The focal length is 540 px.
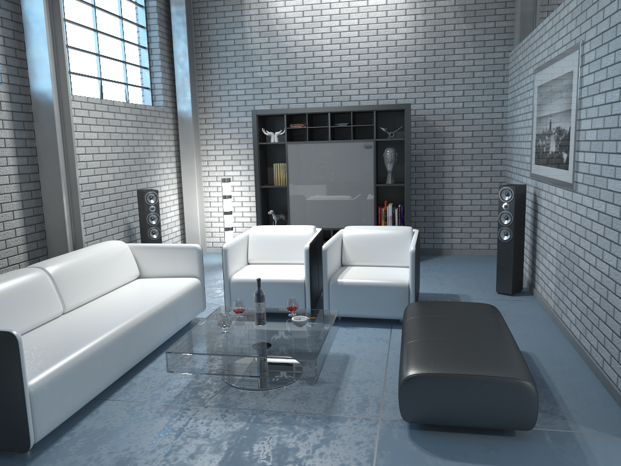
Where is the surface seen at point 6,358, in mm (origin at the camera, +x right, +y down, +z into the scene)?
(-1415, 586, 2503)

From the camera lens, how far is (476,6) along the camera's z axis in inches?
256

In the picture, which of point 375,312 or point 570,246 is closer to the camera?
point 570,246

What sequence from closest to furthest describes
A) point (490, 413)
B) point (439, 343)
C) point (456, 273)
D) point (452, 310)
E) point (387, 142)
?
point (490, 413) < point (439, 343) < point (452, 310) < point (456, 273) < point (387, 142)

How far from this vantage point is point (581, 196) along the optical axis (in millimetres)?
3669

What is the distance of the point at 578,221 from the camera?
12.3ft

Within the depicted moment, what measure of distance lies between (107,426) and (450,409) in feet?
5.95

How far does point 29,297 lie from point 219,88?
14.9 feet

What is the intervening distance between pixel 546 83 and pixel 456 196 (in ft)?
8.07

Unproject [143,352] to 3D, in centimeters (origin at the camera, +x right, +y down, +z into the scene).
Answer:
(-113, 81, 363)

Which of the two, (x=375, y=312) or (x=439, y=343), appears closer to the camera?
(x=439, y=343)

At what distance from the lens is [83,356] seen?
2982mm

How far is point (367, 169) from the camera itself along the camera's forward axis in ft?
21.3

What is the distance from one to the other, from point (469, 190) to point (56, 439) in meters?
5.52

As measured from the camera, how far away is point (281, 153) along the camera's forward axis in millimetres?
7026

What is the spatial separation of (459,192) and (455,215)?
29cm

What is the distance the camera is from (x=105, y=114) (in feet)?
18.4

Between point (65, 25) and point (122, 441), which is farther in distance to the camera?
point (65, 25)

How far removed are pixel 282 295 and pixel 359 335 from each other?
2.50 feet

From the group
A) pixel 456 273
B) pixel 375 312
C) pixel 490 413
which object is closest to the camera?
pixel 490 413

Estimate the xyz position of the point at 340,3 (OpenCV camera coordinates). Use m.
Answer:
(0.38, -2.89, 6.80)

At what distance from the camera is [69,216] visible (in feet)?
15.4

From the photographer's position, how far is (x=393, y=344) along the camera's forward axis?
3975 millimetres
